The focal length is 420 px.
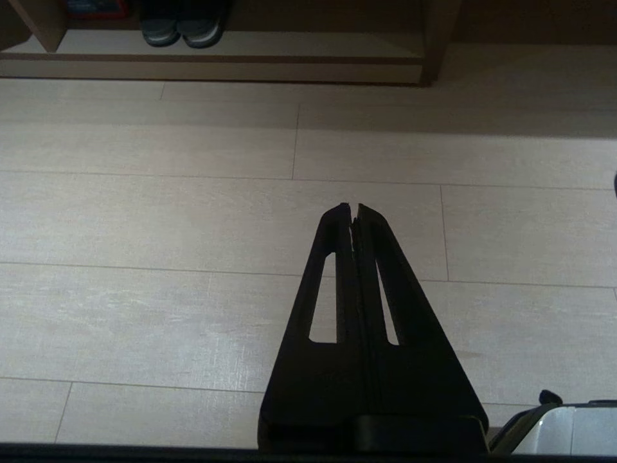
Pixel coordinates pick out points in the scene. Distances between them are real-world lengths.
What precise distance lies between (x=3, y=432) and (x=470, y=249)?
815 millimetres

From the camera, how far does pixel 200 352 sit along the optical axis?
683mm

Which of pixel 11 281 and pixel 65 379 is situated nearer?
pixel 65 379

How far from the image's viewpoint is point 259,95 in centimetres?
91.6

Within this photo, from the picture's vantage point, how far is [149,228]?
2.574 feet

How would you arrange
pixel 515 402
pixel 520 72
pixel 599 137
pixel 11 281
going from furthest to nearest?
pixel 520 72 > pixel 599 137 > pixel 11 281 > pixel 515 402

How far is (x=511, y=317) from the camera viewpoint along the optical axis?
27.11 inches

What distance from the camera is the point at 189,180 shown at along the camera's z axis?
2.718ft

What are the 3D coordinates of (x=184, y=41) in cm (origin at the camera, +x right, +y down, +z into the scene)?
(-26.0, -40.0, 88.4)

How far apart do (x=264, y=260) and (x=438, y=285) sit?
0.308 metres

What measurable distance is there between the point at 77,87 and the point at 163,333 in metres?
0.616

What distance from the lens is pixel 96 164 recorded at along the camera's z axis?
851 mm

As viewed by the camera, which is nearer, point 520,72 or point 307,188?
point 307,188

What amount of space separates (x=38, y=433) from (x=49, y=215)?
15.31 inches

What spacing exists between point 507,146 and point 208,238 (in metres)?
0.615

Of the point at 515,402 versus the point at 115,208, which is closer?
the point at 515,402

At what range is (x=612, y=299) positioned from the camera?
69.3 centimetres

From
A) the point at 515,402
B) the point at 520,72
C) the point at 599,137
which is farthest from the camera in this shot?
the point at 520,72

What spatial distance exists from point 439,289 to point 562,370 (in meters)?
0.226

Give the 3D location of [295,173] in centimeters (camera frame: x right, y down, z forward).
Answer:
(-2.4, -11.3, 82.6)

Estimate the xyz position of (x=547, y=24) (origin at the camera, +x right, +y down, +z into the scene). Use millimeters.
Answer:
(564, -488, 971)

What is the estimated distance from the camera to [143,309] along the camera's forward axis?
71.7 cm

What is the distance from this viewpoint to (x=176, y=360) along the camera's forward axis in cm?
67.8
